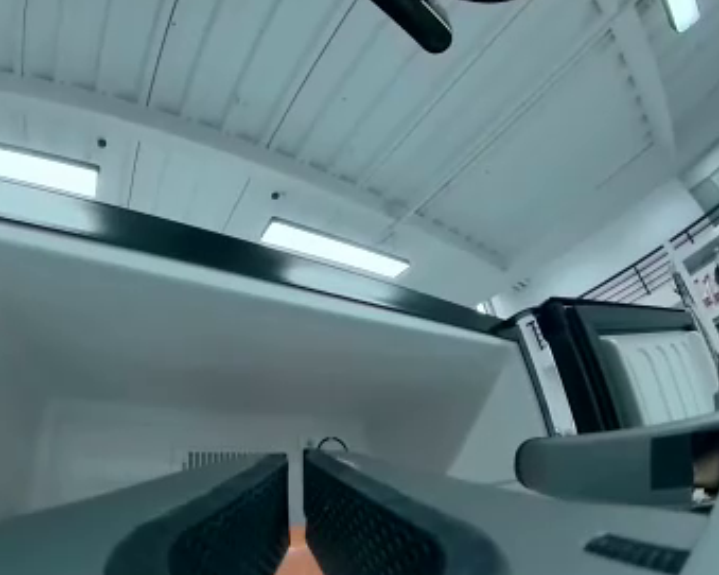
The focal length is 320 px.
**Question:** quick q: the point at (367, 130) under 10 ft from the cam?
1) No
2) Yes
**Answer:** 2) Yes

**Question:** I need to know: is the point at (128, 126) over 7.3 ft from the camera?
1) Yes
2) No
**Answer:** 2) No

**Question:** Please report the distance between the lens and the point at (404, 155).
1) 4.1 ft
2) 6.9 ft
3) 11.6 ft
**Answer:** 2) 6.9 ft

